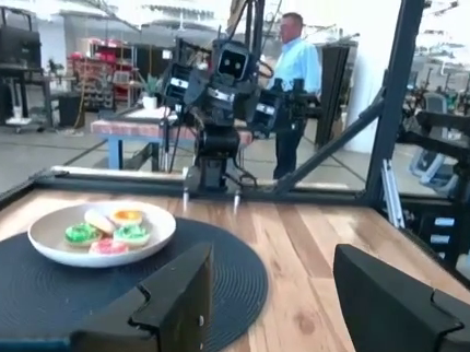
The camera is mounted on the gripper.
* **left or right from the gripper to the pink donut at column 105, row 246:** left
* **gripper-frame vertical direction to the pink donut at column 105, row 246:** down
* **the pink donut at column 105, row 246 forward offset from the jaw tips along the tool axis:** 31.7 centimetres
